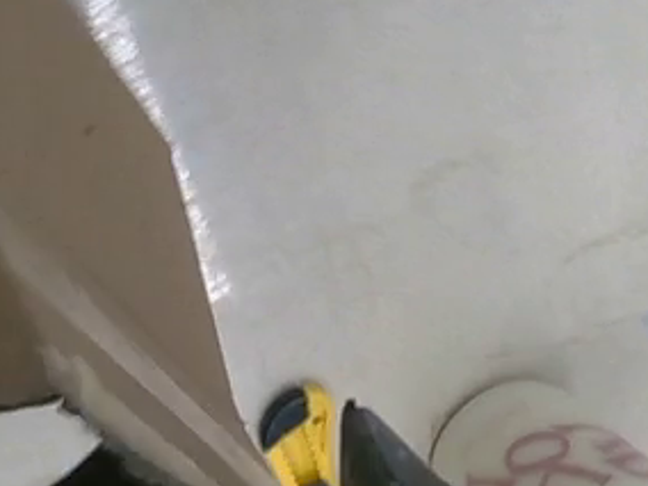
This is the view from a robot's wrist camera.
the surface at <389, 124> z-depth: 341 mm
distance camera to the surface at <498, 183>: 364 mm
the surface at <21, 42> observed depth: 175 mm
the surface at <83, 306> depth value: 121 mm
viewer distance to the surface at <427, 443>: 395 mm
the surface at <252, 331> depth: 350 mm
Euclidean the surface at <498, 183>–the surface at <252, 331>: 114 mm
